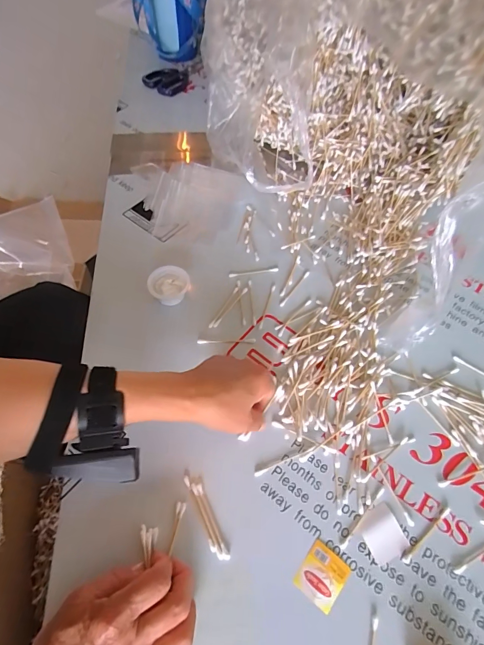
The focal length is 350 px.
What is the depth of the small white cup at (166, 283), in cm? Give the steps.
Edge pixels: (146, 285), (190, 285)
Real span ≈ 5.9 cm
Apparent span = 190 - 146 = 44 px
Depth = focal length · real span / apparent span = 350 · 5.9 / 44 = 46.9 cm
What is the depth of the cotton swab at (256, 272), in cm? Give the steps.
Edge pixels: (228, 275), (278, 269)
Real span ≈ 7.3 cm
Apparent span = √((278 - 228)² + (275 - 269)²) = 50 px
Depth = focal length · real span / apparent span = 350 · 7.3 / 50 = 51.1 cm
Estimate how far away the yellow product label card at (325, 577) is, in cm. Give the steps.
Edge pixels: (335, 553), (308, 599)
Real span ≈ 4.9 cm
Apparent span = √((335 - 308)² + (599 - 553)²) = 53 px
Depth = focal length · real span / apparent span = 350 · 4.9 / 53 = 32.4 cm
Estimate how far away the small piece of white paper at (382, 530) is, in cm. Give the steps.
Edge pixels: (369, 510), (395, 559)
Real span ≈ 5.5 cm
Apparent span = √((395 - 369)² + (559 - 510)²) = 55 px
Depth = focal length · real span / apparent span = 350 · 5.5 / 55 = 35.0 cm
